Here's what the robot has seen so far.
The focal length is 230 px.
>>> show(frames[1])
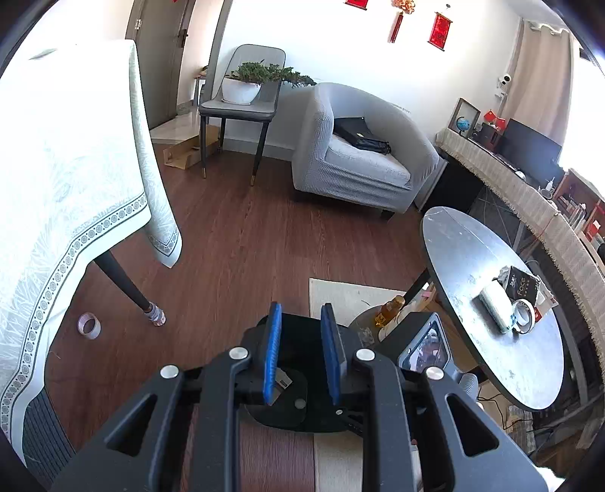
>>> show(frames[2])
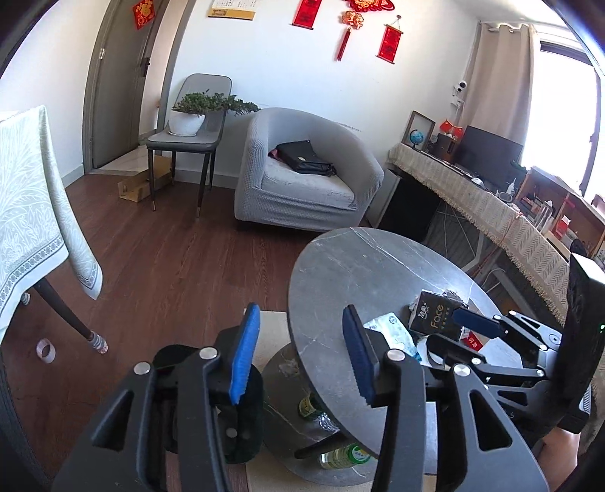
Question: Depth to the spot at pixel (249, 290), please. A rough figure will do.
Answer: 94 cm.

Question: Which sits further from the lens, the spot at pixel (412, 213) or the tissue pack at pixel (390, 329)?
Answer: The spot at pixel (412, 213).

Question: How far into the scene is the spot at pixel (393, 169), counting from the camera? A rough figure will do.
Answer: 165 cm.

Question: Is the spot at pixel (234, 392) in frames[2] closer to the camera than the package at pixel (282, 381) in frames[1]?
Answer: Yes.

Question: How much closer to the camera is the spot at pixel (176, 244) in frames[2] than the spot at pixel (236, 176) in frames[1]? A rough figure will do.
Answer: 30 cm.

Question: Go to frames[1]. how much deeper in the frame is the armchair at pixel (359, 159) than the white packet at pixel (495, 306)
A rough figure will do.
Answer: 80 cm.

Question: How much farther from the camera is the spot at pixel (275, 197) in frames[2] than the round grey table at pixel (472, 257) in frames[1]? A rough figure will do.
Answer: 75 cm.

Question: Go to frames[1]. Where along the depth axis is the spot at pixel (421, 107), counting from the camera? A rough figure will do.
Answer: 131 cm.

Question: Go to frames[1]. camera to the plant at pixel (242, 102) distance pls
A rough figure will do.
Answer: 107 cm.

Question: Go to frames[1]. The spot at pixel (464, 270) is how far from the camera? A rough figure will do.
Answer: 29 cm.

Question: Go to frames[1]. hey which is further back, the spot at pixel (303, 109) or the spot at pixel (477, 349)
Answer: The spot at pixel (303, 109).

